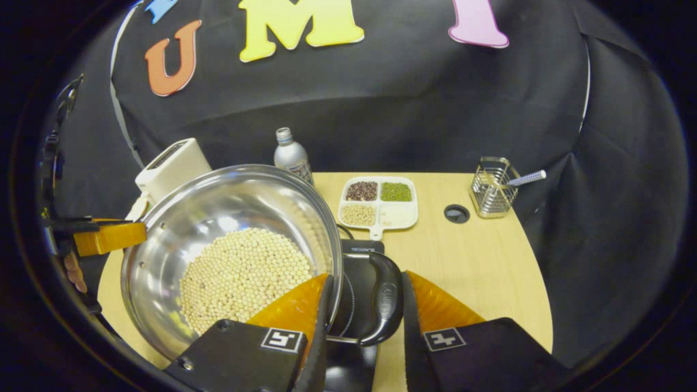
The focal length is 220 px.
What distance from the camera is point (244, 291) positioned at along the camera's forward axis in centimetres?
19.0

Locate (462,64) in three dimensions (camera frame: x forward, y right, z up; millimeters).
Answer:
(421, 294, 394)

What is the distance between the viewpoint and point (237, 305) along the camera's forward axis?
0.176 m

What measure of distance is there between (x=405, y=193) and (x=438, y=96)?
0.326 metres

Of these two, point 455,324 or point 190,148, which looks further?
point 190,148

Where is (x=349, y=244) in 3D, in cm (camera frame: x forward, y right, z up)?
(32.2, 0.1, -8.2)

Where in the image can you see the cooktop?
[354,362]

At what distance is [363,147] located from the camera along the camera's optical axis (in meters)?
0.636

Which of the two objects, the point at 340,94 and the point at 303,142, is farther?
the point at 303,142

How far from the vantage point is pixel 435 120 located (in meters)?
0.551

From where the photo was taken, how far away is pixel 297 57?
0.476 m

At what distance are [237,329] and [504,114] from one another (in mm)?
740

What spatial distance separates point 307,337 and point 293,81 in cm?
63.3

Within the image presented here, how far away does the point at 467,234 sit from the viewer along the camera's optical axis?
0.357 m

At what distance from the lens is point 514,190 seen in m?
0.325

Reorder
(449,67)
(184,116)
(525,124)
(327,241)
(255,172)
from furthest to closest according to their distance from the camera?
(184,116)
(525,124)
(449,67)
(255,172)
(327,241)

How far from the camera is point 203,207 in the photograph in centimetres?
25.0

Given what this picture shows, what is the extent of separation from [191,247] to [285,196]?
0.539 ft
